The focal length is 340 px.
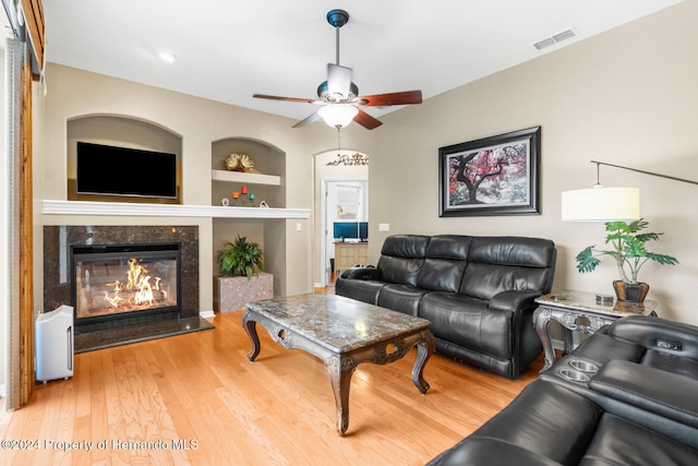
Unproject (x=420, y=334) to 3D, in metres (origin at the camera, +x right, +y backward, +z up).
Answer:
(0.47, -2.23, -0.67)

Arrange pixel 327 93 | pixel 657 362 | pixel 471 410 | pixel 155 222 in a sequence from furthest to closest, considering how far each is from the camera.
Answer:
pixel 155 222, pixel 327 93, pixel 471 410, pixel 657 362

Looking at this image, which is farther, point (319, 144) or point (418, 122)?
point (319, 144)

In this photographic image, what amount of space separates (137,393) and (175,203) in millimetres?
2580

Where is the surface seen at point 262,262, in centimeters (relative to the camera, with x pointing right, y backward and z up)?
(-137, -534, -47)

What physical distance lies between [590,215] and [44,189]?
4.69 metres

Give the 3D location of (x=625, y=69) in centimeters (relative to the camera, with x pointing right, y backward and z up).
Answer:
(222, -272, 132)

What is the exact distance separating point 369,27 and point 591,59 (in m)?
1.93

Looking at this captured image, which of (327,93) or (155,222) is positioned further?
(155,222)

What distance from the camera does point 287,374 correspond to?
103 inches

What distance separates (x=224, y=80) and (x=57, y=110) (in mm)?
1646

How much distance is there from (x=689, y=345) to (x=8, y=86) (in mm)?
3838

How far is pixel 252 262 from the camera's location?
4.80 metres

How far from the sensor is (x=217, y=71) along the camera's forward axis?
3.55 metres

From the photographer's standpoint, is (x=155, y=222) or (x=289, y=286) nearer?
(x=155, y=222)

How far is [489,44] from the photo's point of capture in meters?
3.00

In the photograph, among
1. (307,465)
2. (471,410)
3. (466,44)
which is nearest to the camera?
(307,465)

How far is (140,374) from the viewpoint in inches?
102

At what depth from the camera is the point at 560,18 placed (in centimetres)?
263

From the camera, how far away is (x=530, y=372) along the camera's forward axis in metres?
2.69

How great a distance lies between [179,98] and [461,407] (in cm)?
434

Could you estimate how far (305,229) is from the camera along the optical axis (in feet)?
17.1

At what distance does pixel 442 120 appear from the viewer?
4125 millimetres
